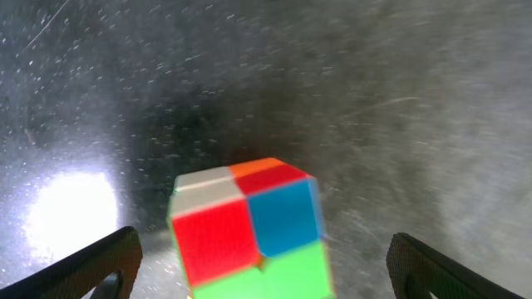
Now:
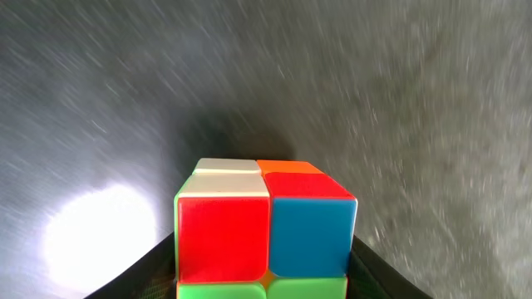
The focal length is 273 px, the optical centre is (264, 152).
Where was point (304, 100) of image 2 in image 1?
[254, 50]
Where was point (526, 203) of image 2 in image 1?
[473, 164]
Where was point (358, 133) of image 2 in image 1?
[310, 87]
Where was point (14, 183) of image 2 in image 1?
out of view
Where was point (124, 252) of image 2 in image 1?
[64, 200]
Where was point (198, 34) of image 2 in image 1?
out of view
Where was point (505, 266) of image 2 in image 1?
[450, 222]
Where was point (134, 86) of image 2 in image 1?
[68, 26]
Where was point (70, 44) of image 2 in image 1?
out of view
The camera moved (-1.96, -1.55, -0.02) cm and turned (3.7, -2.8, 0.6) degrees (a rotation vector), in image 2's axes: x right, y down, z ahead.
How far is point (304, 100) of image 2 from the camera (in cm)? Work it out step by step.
Match in image 1: (254, 50)
Lens distortion: small
With the camera's turn undone = (254, 50) rotated by (-3.7, 2.8, -0.6) degrees = (266, 70)
Parallax in x = 266 - 304 = -38 px
Pixels from centre = 266 - 264 = 2 px
Depth = (focal length · move right - pixels from centre · move ahead) / parallax = (273 · (-1.96) - 2 · (-0.02)) / (-38) = (-535.08 - (-0.04)) / (-38) = -535.04 / (-38) = 14.1 cm
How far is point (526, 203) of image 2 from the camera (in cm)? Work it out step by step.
Match in image 1: (473, 164)
Lens distortion: small
With the camera's turn undone = (473, 164) rotated by (-3.7, 2.8, -0.6) degrees = (496, 180)
Parallax in x = 496 - 526 = -30 px
Pixels from centre = 496 - 264 = 232 px
Depth = (focal length · move right - pixels from centre · move ahead) / parallax = (273 · (-1.96) - 232 · (-0.02)) / (-30) = (-535.08 - (-4.64)) / (-30) = -530.44 / (-30) = 17.7 cm
